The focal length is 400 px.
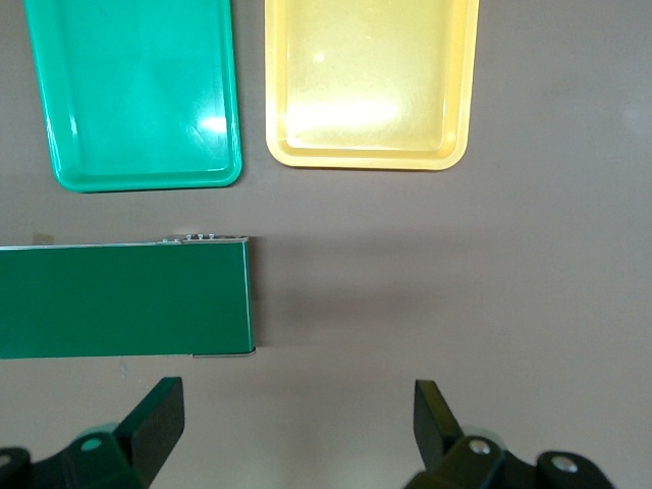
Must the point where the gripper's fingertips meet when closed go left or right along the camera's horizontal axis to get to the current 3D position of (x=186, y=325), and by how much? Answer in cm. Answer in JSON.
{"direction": "left", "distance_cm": 17.5}

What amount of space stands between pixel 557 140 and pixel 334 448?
0.570 meters

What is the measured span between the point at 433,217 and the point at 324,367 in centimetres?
27.6

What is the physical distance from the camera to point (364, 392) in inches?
23.98

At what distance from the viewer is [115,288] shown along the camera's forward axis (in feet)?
1.650

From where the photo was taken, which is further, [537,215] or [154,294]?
[537,215]

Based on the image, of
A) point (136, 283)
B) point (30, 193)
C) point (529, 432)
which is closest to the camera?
point (136, 283)

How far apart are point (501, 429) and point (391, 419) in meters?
0.178

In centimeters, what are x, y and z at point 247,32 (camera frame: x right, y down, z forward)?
(-10.7, -28.0, 51.2)

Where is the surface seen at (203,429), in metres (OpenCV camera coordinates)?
(-0.198, 0.289, 0.618)

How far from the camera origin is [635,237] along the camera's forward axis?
569mm

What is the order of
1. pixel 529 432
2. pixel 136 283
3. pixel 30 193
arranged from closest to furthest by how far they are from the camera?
pixel 136 283, pixel 30 193, pixel 529 432

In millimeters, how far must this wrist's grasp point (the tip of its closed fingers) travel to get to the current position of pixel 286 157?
405

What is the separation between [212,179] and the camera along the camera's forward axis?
530 millimetres

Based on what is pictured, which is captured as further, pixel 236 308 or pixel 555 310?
pixel 555 310

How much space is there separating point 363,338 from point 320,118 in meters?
0.324

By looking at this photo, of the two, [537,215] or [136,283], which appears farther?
[537,215]

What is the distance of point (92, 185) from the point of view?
0.528 metres

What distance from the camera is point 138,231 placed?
22.01 inches

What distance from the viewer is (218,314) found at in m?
0.515

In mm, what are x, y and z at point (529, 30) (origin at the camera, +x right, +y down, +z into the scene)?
(265, -286, 515)

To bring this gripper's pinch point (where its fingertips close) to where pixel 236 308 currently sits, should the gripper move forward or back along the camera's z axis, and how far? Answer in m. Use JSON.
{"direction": "forward", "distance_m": 0.352}

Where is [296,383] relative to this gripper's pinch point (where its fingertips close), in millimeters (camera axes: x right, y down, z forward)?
(-38, 151, 441)

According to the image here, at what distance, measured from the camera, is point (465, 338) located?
0.595m

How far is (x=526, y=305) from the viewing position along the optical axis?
0.586 metres

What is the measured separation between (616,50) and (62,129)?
0.747m

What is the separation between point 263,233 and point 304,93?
0.200 metres
